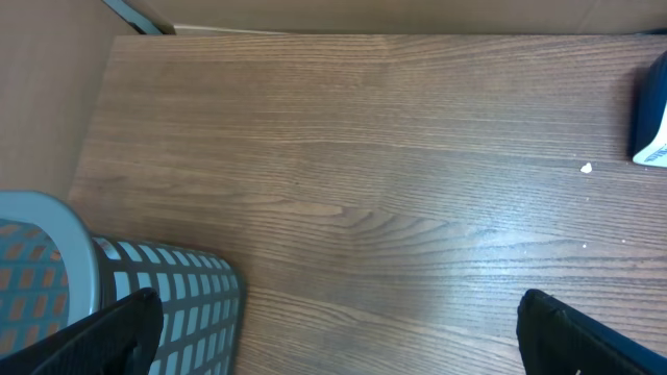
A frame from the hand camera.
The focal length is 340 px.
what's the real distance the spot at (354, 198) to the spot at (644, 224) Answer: 32.4 centimetres
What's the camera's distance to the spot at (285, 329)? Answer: 43.2 centimetres
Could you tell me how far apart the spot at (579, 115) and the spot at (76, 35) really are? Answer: 74.5 centimetres
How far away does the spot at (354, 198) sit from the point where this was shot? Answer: 44.6 centimetres
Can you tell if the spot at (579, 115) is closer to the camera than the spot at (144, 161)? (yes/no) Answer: yes
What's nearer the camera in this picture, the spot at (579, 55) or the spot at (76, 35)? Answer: the spot at (579, 55)
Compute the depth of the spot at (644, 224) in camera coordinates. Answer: 36.6 centimetres
